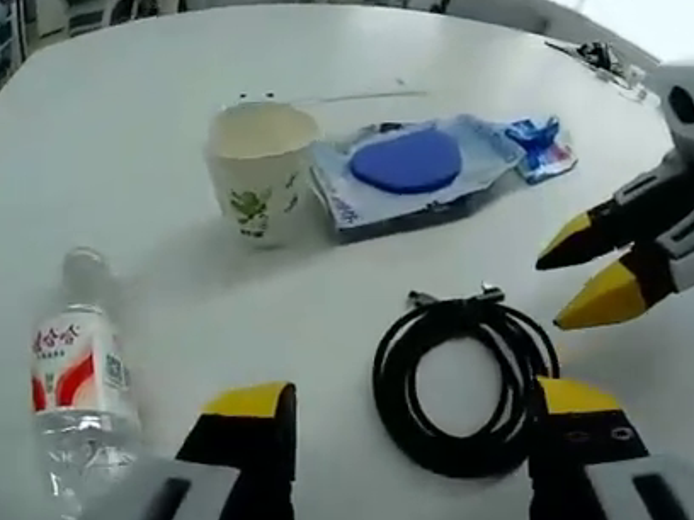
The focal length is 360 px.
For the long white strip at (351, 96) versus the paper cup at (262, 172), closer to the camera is the paper cup.
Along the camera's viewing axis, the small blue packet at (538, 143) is 378 millimetres out.
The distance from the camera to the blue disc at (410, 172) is 297 millimetres.
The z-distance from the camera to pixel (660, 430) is 167 millimetres.
